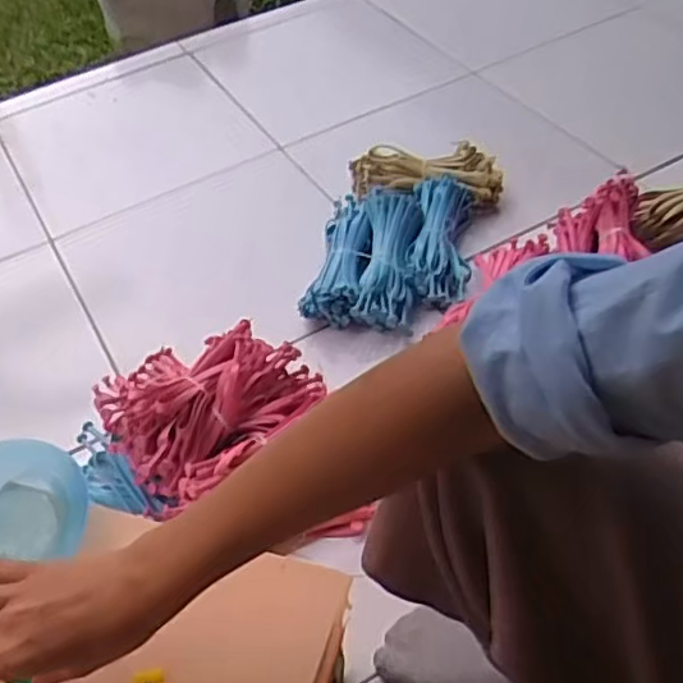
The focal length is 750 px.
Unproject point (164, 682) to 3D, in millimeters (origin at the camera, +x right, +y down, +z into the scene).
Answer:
(-109, 210, 462)

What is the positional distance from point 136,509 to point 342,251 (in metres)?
0.395

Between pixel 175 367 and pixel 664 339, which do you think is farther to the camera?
pixel 175 367

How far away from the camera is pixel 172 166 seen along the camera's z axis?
1.507 m

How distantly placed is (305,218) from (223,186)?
132 millimetres

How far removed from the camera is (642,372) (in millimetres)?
275

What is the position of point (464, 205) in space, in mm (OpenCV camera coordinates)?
(166, -183, 1012)

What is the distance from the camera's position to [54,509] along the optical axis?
539mm

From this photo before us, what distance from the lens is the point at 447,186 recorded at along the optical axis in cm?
98.8

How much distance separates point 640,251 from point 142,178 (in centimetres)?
101.4

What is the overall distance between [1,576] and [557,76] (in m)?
1.208

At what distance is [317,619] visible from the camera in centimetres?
47.7

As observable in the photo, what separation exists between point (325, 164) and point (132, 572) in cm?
94.4

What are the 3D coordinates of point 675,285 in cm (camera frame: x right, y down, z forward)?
(11.8, -2.0, 26.5)

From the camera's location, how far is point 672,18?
1348 millimetres

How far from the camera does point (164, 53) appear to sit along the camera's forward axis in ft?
4.520

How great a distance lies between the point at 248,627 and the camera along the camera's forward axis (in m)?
0.481

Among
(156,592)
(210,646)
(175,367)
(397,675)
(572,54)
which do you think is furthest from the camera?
(572,54)

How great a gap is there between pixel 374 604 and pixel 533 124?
0.979 metres

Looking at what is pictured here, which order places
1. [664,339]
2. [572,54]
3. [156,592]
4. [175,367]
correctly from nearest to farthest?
[664,339] → [156,592] → [175,367] → [572,54]

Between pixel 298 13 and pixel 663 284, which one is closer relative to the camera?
pixel 663 284

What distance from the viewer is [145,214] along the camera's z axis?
44.02 inches

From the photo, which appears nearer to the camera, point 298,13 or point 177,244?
point 177,244
